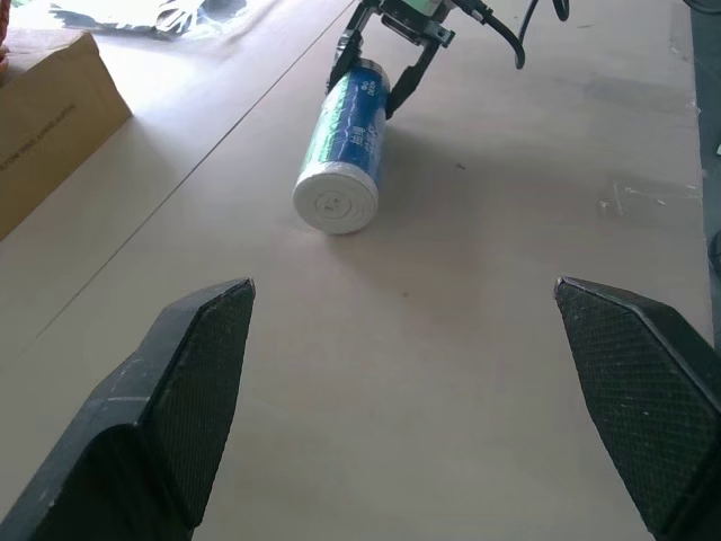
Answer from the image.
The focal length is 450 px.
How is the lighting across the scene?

It is uneven, with a bright glare at the upper left and dimmer light elsewhere.

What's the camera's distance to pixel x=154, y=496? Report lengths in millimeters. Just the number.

62

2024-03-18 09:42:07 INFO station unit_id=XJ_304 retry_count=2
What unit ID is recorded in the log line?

XJ_304

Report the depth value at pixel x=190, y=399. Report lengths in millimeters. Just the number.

66

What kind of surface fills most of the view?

A plain, light-coloured tabletop

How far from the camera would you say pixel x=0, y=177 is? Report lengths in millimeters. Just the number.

308

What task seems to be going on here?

A robot gripper handling a blue and white canister

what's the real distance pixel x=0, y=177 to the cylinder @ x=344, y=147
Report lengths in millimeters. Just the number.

244

